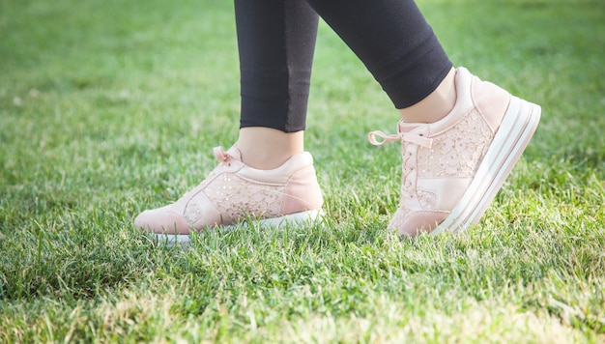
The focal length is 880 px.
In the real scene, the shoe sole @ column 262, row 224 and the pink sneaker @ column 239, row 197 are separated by 5 centimeters, point to point.
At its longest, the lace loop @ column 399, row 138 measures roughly 8 centimeters.
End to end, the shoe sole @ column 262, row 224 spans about 24 centimeters.
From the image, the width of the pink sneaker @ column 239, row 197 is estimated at 10 centimeters.
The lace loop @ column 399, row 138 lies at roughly 116 centimeters from the camera.
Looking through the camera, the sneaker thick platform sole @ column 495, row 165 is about 114 centimeters away.
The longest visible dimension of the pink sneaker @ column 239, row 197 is 26 centimeters.
